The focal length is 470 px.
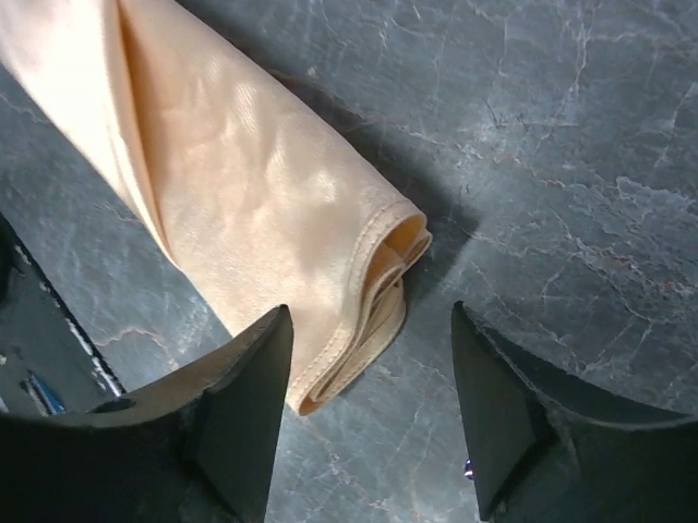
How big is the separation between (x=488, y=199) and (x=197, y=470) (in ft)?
0.39

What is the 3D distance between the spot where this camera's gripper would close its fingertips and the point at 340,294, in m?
0.02

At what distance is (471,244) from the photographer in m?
0.16

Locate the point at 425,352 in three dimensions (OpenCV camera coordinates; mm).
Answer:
(29, 34, 173)

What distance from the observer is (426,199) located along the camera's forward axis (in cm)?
16.5

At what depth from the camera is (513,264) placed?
151 millimetres

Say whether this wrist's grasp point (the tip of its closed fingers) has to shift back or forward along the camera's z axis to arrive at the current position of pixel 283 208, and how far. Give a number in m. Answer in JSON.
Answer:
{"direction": "forward", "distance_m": 0.026}

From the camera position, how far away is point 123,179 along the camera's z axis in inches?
8.51

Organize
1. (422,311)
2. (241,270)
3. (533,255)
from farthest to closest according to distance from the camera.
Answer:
1. (241,270)
2. (422,311)
3. (533,255)

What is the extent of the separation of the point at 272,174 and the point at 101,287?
0.16m

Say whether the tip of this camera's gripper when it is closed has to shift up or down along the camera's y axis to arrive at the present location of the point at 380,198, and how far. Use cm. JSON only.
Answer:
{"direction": "up", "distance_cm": 3.6}

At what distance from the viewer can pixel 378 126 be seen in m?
0.17

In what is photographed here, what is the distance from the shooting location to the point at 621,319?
0.446 ft

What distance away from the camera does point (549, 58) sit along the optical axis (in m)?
0.14

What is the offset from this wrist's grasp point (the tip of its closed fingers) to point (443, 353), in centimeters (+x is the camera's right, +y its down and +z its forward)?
(2.7, 1.6, 2.0)

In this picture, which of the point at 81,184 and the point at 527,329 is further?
the point at 81,184

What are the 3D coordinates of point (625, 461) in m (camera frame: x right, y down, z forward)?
(0.029, 0.021, 0.048)

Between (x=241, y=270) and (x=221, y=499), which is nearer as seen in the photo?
(x=221, y=499)

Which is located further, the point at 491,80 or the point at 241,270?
the point at 241,270

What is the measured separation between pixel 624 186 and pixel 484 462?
0.286ft

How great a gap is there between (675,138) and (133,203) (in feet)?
0.69

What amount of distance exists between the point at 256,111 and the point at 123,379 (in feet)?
0.63

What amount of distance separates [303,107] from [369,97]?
0.02 metres

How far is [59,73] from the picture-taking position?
0.757ft

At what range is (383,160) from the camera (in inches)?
6.80

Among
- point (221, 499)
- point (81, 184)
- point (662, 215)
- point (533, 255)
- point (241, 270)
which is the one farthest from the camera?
point (81, 184)

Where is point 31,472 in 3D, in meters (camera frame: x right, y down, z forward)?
(-0.029, 0.020, 0.045)
